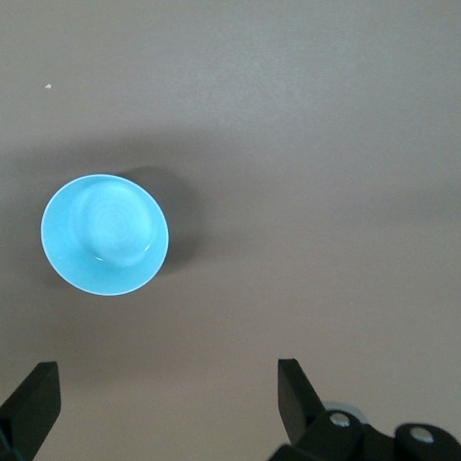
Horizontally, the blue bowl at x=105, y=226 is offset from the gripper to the left.
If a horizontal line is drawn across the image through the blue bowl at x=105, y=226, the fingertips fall below it.
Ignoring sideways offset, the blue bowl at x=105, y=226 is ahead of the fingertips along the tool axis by 23.5 cm.
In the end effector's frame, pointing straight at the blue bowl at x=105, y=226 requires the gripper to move up.
